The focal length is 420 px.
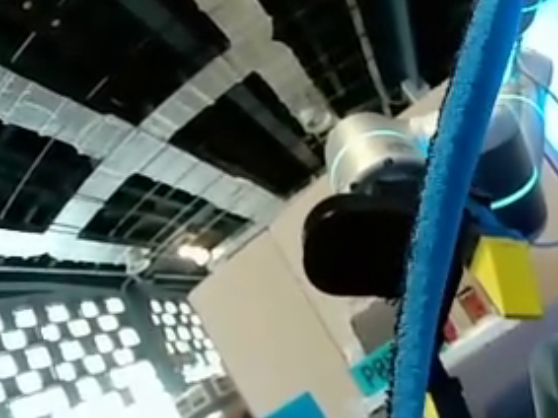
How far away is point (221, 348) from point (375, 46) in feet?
16.327

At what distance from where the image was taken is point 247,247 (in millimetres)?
2708

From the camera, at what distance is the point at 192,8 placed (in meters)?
4.887

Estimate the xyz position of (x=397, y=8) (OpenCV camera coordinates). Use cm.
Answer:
(137.4, -285.5, 519.8)

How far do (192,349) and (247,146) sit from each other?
3.746 meters

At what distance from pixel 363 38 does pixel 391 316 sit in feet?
17.046

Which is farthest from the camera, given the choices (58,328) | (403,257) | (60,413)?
(58,328)

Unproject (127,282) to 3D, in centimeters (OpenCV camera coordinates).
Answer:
(-319.7, 130.7, 819.4)

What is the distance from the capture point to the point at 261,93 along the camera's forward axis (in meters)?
6.453

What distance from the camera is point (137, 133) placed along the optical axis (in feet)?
18.989

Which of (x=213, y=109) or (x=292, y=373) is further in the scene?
(x=213, y=109)

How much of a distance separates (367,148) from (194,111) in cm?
590.9

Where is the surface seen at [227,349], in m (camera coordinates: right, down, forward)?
(-0.372, 0.915, 2.694)

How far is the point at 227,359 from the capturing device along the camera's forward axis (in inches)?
105.81

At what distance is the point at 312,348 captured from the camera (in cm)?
242.8

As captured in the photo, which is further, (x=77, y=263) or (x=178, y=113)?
(x=77, y=263)

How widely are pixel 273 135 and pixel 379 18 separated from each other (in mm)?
2651

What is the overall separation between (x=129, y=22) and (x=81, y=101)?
3.843 ft

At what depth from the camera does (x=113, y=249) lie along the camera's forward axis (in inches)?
296.81

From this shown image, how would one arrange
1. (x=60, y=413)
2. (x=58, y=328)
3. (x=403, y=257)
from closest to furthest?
1. (x=403, y=257)
2. (x=60, y=413)
3. (x=58, y=328)

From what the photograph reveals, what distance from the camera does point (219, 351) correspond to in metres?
2.719

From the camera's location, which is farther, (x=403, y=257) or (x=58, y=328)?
(x=58, y=328)

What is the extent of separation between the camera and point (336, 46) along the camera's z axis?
19.914ft
